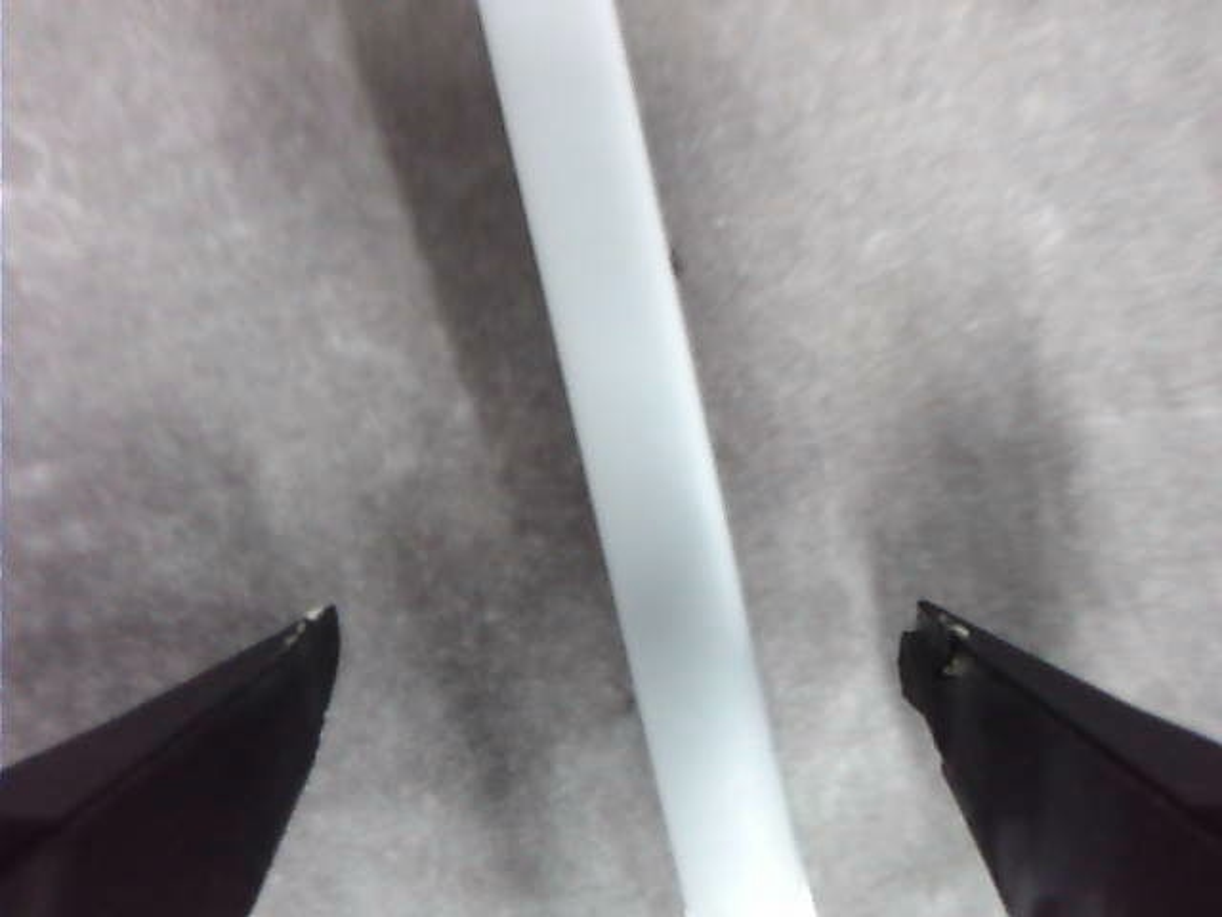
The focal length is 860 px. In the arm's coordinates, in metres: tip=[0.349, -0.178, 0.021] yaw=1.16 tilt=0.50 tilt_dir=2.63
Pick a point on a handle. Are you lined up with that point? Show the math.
Handle: at (640, 497)
Spot straight below the gripper: (624, 635)
Gap right in the picture ≈ 0.002 m
Gap up in the picture ≈ 0.020 m
Picture right, in the arm's axes = (cos(yaw), sin(yaw)) = (cos(1.16), sin(1.16)) = (0.399, 0.917)
Picture up, in the arm's axes = (-sin(yaw), cos(yaw)) = (-0.917, 0.399)
Move = gap right × picture right + gap up × picture up = 0.002 × (0.399, 0.917) + 0.020 × (-0.917, 0.399) = (-0.018, 0.010) m
Goal = tip + move = (0.349, -0.178) + (-0.018, 0.010) = (0.331, -0.168) m
Length of the move = √((-0.018)² + 0.010²) = 0.021 m
Lined up (within 0.02 m)? 0.021 ≥ 0.02, so no
